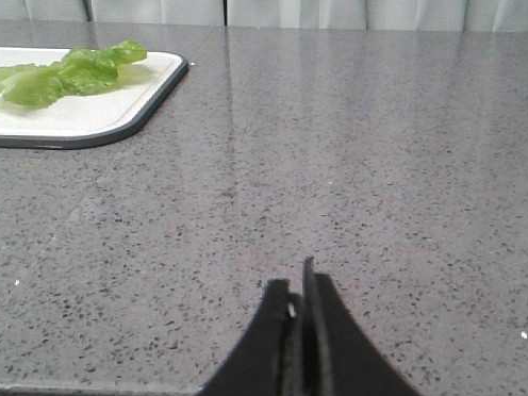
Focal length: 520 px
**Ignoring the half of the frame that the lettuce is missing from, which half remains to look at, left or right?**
left

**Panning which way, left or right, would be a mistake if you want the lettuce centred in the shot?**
right

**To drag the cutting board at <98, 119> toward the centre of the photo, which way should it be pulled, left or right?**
right

